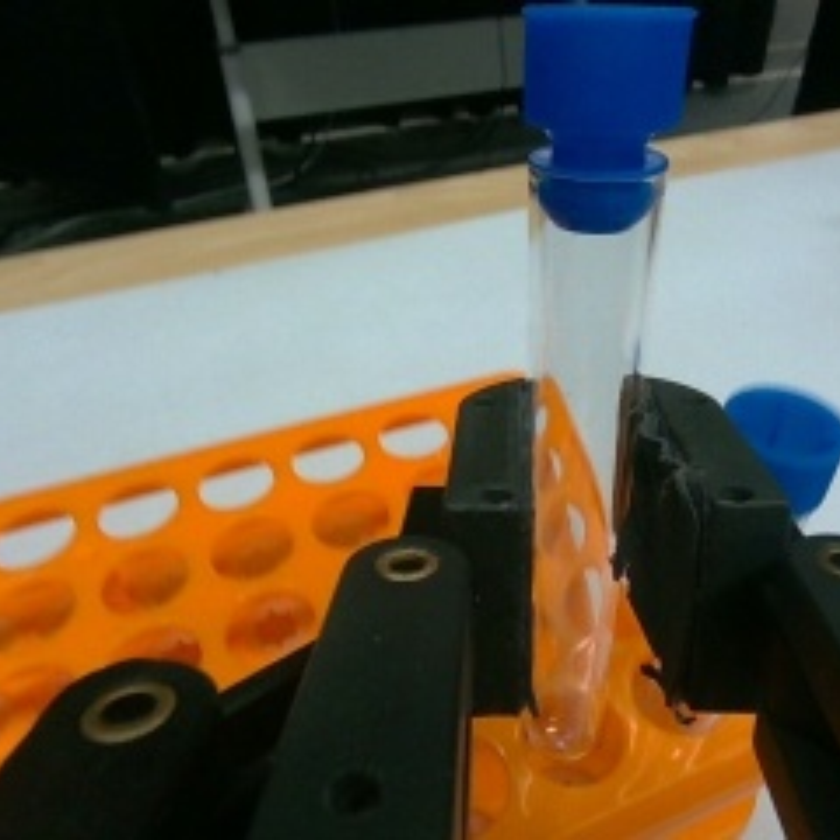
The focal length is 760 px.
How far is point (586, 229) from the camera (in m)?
0.067
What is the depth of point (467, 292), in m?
0.343
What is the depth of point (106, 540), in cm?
17.0
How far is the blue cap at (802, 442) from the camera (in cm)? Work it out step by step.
Actual size ≈ 1.3 cm
Edge pixels: (764, 386), (829, 481)
Apparent size = √((829 − 764)² + (481 − 386)²) = 115 px
Depth = focal length × actual size / apparent size = 760 × 1.3 / 115 = 8.6 cm
